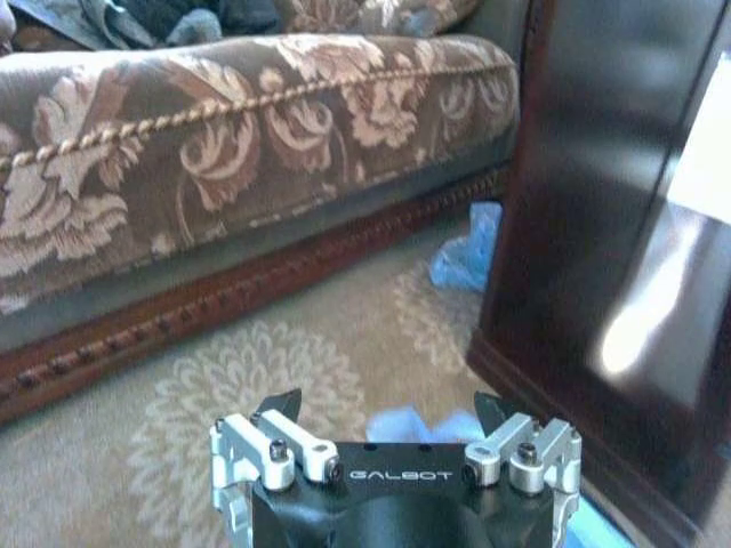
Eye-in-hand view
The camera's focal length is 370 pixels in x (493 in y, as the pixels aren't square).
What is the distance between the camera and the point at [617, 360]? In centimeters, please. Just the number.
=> 62.1
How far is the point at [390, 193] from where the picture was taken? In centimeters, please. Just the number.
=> 102.3
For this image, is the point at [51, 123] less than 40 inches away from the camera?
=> yes
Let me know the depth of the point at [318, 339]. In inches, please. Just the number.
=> 35.6
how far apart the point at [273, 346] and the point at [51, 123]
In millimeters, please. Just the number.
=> 513
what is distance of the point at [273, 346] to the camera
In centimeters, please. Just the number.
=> 87.8
